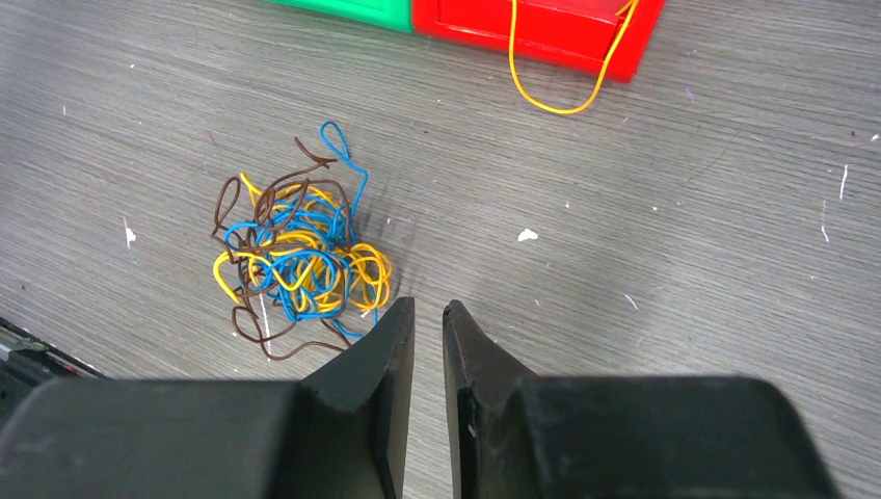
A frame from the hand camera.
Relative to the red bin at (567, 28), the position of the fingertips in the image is lower.
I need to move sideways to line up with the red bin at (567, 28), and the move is 67 mm to the right.
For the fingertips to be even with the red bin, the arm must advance 138 mm.
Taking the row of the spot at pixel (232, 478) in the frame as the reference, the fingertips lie above it.
